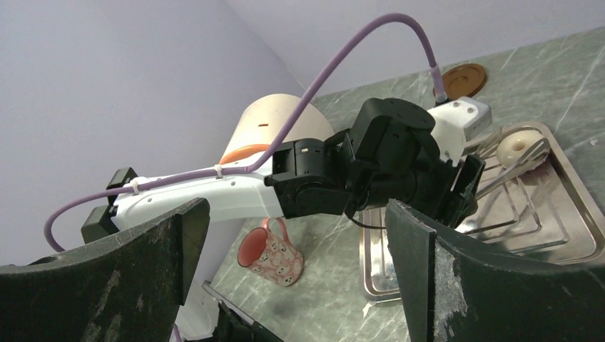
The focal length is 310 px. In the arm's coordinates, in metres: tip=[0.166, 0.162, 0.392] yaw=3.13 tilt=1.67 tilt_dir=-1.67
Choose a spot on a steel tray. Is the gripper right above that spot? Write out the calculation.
Steel tray: pixel (539, 217)
Spot straight below the gripper: below the image
Error right in the image ≈ 0.116 m
Error up in the image ≈ 0.173 m
Image right, in the arm's axes = (cos(yaw), sin(yaw)) = (cos(3.13), sin(3.13)) = (-1.000, 0.012)
Image up, in the arm's axes = (-sin(yaw), cos(yaw)) = (-0.012, -1.000)
Move = error right × image right + error up × image up = 0.116 × (-1.000, 0.012) + 0.173 × (-0.012, -1.000) = (-0.118, -0.172) m
Goal = tip + move = (0.166, 0.162) + (-0.118, -0.172) = (0.048, -0.010) m
Length of the move = √((-0.118)² + (-0.172)²) = 0.209 m
Lined up (within 0.02 m)? 0.209 ≥ 0.02, so no
